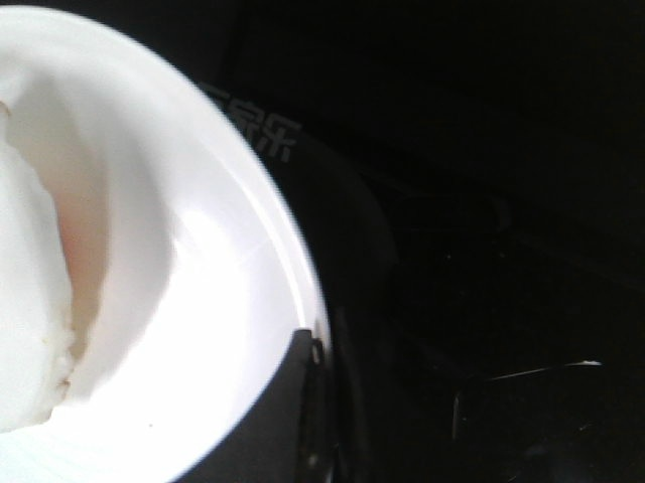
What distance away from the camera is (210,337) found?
0.138 metres

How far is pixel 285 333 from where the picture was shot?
4.99 inches

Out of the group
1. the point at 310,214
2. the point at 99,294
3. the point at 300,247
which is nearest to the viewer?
the point at 300,247

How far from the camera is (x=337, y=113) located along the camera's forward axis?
0.179 metres

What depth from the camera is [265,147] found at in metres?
0.181

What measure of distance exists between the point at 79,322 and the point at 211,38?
113 mm

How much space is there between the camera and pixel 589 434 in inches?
6.36

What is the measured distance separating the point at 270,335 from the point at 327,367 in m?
0.038

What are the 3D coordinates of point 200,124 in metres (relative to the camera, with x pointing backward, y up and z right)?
(-0.127, 0.027, -0.030)

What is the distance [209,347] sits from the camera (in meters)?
0.139

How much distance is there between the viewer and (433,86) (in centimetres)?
17.1

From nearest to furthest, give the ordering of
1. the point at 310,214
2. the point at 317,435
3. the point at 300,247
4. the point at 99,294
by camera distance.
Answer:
the point at 317,435 < the point at 300,247 < the point at 99,294 < the point at 310,214

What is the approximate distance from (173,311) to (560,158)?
0.130 metres

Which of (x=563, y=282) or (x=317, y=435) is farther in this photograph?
(x=563, y=282)

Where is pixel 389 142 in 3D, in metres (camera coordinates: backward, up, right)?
(-0.175, 0.031, 0.025)

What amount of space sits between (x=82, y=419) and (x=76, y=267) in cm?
4.5

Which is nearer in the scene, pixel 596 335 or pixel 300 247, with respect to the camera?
pixel 300 247

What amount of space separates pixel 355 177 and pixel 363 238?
0.86 inches

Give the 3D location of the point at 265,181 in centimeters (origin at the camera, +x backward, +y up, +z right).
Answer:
(-12.4, 1.2, -1.3)

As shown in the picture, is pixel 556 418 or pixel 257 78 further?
pixel 257 78

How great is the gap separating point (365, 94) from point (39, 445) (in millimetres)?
155

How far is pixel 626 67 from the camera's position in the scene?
157mm

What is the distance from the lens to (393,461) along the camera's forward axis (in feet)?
0.213
